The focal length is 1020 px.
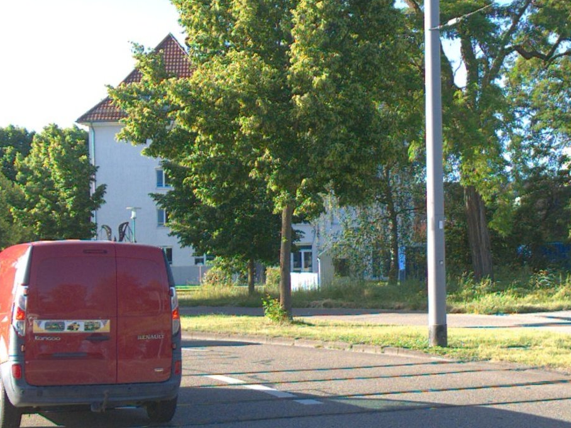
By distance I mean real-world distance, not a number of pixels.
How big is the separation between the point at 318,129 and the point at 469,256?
797 inches

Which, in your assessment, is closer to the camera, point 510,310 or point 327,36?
point 327,36

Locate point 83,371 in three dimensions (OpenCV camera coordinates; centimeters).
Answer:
(-182, 135, 919)

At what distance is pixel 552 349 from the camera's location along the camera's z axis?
17614 millimetres

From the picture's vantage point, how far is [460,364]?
15.7m

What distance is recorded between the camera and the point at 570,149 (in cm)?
3697

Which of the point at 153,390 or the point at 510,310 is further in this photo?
the point at 510,310

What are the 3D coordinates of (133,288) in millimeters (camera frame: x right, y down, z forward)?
(-1400, 657, 9401)

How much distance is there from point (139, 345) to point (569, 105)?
3330cm

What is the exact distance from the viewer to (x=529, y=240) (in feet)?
133

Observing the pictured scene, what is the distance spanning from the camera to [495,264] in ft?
137

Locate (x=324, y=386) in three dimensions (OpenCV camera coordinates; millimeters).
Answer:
(512, 2156, 13247)

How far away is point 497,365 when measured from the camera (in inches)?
612

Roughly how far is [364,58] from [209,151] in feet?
19.1

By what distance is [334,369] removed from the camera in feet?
50.1

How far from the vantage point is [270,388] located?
12934 mm

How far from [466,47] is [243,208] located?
48.7 feet

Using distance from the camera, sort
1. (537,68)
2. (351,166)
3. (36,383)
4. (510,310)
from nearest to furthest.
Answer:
1. (36,383)
2. (351,166)
3. (510,310)
4. (537,68)

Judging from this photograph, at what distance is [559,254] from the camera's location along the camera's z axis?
4367cm

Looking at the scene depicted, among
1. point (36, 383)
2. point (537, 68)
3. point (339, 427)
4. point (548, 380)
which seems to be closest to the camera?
point (36, 383)

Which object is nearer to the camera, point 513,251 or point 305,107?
point 305,107

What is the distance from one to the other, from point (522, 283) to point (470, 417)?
23.9 metres

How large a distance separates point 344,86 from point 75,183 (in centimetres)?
1166
